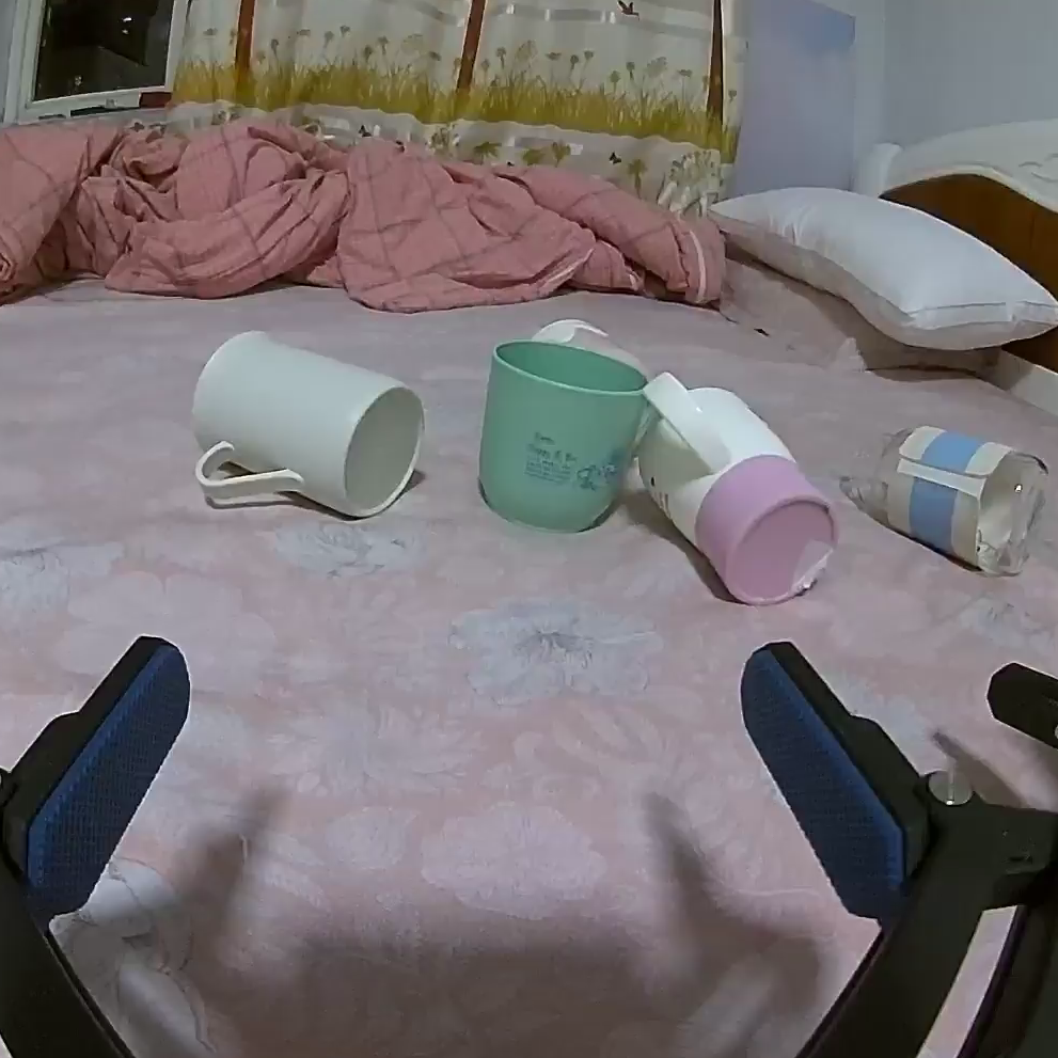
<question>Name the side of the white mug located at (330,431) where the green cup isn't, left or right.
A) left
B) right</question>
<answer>A</answer>
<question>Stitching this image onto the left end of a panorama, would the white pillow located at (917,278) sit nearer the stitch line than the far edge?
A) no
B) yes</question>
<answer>B</answer>
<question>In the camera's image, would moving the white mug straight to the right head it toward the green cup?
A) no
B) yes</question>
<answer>B</answer>
